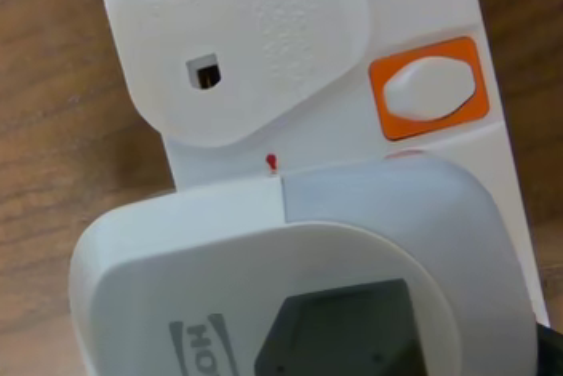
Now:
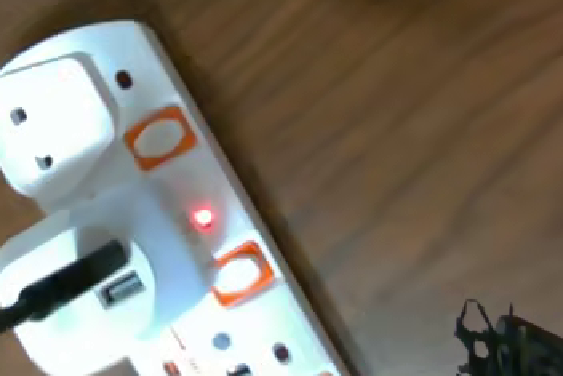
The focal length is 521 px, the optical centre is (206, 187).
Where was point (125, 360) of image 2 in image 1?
out of view
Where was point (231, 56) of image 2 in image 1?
out of view
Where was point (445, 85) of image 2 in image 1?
out of view
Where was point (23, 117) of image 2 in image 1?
out of view
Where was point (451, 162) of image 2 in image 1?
out of view
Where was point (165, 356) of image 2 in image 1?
out of view
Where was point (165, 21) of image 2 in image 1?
out of view
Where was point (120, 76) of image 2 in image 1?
out of view
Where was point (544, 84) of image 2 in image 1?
out of view
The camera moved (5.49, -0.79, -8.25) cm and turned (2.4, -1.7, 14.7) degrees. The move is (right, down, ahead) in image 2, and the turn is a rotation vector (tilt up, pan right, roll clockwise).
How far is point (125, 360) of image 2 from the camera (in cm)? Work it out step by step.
In image 1: out of view, so can't triangulate
Depth ~ 22.3 cm
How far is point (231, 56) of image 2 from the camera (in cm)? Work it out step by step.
In image 1: out of view, so can't triangulate
Depth ~ 19.4 cm
